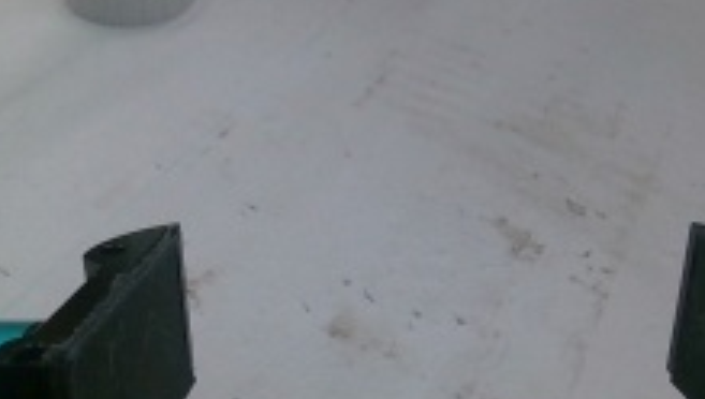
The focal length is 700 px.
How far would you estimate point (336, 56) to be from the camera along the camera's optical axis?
0.321 meters

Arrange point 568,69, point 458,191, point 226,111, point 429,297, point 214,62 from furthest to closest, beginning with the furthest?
1. point 568,69
2. point 214,62
3. point 226,111
4. point 458,191
5. point 429,297

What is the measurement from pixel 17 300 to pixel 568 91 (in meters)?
0.239

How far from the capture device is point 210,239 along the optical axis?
0.785 ft

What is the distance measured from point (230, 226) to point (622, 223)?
14.6cm

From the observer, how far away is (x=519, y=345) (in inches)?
8.63

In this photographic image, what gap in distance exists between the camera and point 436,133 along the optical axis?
0.948ft

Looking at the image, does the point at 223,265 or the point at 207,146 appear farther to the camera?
the point at 207,146

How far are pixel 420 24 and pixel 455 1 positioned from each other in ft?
0.104

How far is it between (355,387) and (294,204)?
77 millimetres

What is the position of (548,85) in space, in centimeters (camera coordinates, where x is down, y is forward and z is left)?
(-5.1, 32.0, -8.9)

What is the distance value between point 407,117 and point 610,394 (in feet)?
0.456

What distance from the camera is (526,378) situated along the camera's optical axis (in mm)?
211

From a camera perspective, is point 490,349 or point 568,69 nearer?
point 490,349

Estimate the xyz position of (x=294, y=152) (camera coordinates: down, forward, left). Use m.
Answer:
(-0.018, 0.274, 0.022)

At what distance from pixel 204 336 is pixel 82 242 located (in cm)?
5.6

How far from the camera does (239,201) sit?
25.3 centimetres

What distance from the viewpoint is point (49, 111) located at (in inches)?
10.97

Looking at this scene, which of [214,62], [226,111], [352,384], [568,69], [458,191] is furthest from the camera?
[568,69]

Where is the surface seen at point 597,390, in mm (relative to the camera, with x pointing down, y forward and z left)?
(59, 210, -76)

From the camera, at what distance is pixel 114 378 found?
7.9 centimetres

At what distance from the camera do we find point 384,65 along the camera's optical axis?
0.319 meters

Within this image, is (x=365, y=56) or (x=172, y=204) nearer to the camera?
(x=172, y=204)
